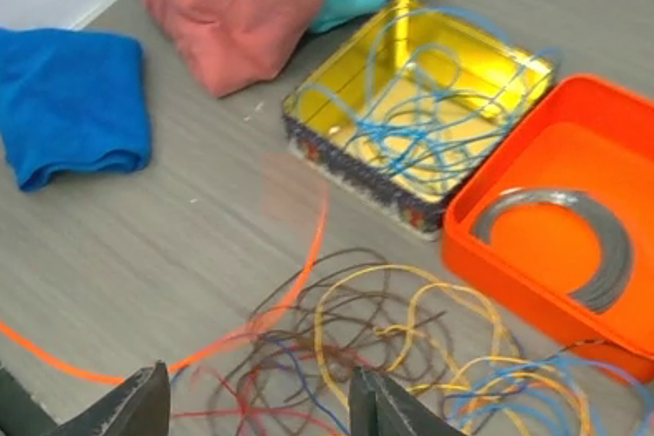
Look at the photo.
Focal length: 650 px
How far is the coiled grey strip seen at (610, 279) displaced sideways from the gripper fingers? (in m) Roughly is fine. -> Roughly 0.26 meters right for the coiled grey strip seen at (610, 279).
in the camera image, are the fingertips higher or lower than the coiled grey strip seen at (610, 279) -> The fingertips are lower in the camera image.
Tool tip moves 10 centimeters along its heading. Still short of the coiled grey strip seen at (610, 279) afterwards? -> yes
